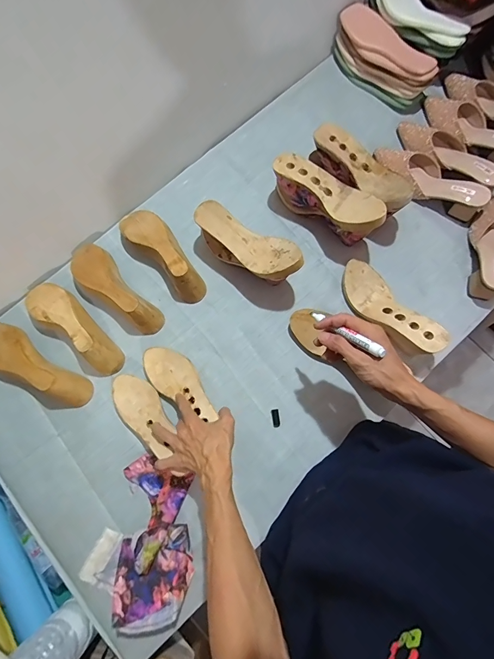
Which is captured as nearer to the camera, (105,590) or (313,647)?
(313,647)

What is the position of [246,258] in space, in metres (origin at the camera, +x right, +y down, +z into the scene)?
(-0.001, -0.136, 0.677)

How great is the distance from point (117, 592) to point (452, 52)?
127.7 cm

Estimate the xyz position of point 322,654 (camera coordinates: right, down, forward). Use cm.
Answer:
(6.2, 26.5, 28.7)

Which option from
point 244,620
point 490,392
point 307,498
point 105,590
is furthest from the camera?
point 490,392

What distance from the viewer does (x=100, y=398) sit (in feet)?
2.367

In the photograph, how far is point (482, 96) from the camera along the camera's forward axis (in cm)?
83.7

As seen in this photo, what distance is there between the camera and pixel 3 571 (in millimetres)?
722

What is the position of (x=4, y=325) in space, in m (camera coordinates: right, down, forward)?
(-0.494, -0.007, 0.720)

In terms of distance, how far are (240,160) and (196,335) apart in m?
0.432

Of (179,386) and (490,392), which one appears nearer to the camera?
(179,386)

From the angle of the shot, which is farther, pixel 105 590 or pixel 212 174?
pixel 212 174

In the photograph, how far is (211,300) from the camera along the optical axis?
0.755m

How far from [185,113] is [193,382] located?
58.4cm

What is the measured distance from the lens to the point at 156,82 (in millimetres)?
713

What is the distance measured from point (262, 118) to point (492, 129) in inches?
20.68

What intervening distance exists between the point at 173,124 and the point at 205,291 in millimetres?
380

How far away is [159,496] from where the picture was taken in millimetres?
648

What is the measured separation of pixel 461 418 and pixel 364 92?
82.3 cm

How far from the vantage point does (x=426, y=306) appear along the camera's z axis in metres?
0.738

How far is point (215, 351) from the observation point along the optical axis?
2.386 feet

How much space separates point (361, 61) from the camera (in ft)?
2.782

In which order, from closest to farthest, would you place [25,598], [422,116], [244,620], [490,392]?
[244,620] → [25,598] → [422,116] → [490,392]
